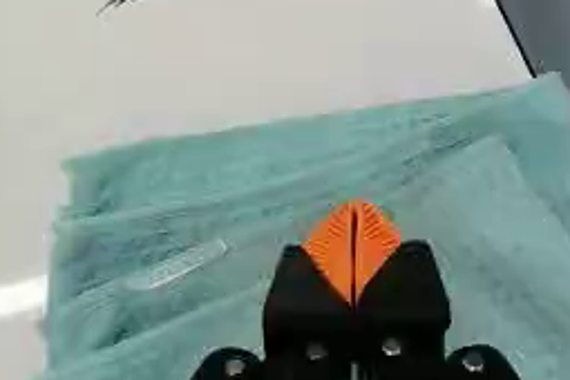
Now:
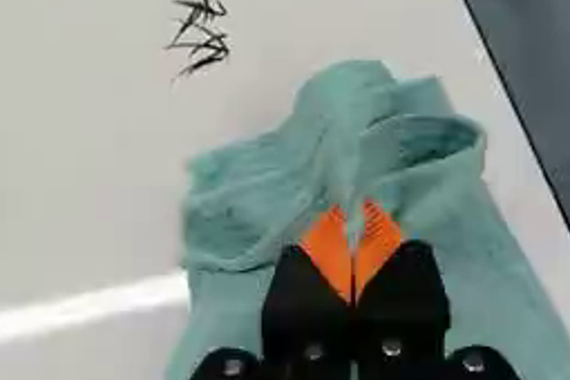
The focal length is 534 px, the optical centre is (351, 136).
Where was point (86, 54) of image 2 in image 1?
out of view
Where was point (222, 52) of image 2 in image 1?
out of view
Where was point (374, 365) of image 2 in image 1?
on the gripper
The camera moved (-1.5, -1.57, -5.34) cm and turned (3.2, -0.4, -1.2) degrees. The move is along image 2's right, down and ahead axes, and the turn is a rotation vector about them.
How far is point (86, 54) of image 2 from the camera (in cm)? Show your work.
In image 1: out of view, so can't triangulate
Depth ≈ 33.2 cm
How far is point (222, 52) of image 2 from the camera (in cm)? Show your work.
In image 1: out of view, so can't triangulate
Depth ≈ 33.3 cm
